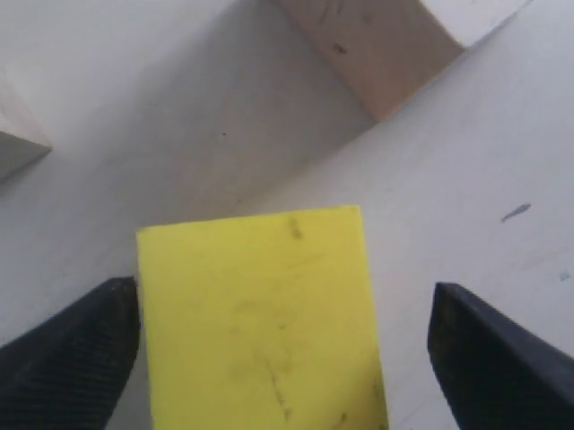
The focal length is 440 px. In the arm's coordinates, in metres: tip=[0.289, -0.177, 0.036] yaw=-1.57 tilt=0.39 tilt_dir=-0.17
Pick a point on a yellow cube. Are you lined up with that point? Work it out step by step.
Yellow cube: at (256, 340)
Going straight down, the gripper lands at: (291, 312)
Gap right in the picture ≈ -0.009 m
Gap up in the picture ≈ -0.007 m
Picture right, in the arm's axes = (cos(yaw), sin(yaw)) = (cos(-1.57), sin(-1.57)) = (0.001, -1.000)
Picture up, in the arm's axes = (-sin(yaw), cos(yaw)) = (1.000, 0.001)
Move = gap right * picture right + gap up * picture up = -0.009 * (0.001, -1.000) + (-0.007) * (1.000, 0.001) = (-0.007, 0.009) m
New position = tip + move = (0.289, -0.177) + (-0.007, 0.009) = (0.282, -0.168) m
Distance to move = sqrt((-0.007)^2 + 0.009^2) = 0.011 m
Lined up (within 0.02 m)? 0.011 < 0.02, so yes
